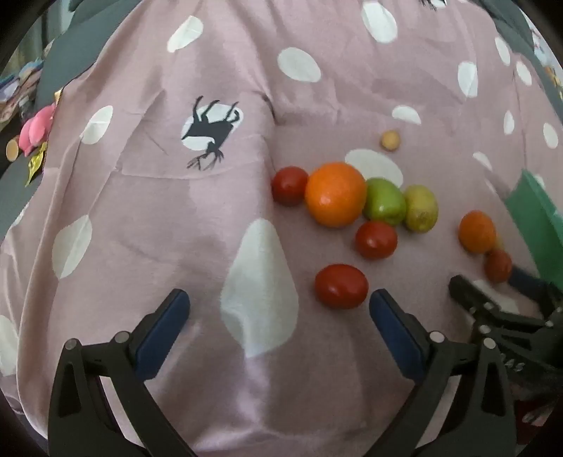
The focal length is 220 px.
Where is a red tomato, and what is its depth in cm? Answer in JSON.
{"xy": [341, 286], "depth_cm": 10.8}
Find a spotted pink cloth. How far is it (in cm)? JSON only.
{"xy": [176, 217], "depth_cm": 14.8}
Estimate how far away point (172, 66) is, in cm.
19.9
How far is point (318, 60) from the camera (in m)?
0.249
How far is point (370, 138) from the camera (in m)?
0.242
